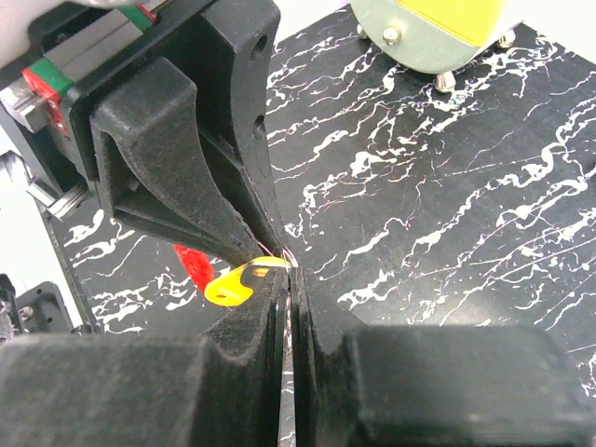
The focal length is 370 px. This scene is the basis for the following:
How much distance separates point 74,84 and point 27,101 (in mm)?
11

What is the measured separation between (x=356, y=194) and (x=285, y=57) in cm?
26.3

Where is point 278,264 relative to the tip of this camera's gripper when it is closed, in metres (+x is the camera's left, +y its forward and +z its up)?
(0.001, 0.012, 0.000)

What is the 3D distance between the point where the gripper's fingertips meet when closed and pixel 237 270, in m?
0.023

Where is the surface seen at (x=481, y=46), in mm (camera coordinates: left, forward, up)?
(-196, 389, 194)

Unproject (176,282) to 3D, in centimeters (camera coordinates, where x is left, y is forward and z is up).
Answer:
(13.5, 40.5, -6.2)

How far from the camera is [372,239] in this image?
406 mm

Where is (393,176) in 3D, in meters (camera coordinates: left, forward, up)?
(-0.114, 0.439, 0.061)

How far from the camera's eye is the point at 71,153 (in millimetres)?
99

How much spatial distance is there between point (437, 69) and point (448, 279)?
0.261 metres

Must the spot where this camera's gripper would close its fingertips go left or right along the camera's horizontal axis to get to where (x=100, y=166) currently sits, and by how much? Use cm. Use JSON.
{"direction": "left", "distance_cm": 4.6}

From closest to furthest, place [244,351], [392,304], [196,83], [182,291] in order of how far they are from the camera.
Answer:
1. [244,351]
2. [196,83]
3. [392,304]
4. [182,291]

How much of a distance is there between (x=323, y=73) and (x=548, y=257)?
37.1 cm

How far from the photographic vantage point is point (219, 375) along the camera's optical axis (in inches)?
1.74

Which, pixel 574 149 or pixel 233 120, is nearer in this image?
pixel 233 120

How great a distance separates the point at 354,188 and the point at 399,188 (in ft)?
0.171

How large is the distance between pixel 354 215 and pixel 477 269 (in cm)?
14.1

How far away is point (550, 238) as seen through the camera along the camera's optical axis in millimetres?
387

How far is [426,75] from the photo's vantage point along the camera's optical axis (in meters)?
0.508

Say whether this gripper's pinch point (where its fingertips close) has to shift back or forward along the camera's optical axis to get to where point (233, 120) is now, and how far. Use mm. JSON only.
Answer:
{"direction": "back", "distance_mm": 37}

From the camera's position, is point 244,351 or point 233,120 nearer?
point 244,351

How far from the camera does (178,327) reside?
0.382 metres

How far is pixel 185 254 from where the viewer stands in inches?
8.89

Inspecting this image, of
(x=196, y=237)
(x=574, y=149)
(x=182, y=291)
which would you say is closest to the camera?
(x=196, y=237)

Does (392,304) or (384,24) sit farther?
(384,24)

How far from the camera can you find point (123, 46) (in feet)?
0.252

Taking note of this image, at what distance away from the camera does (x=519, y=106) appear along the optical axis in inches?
18.49
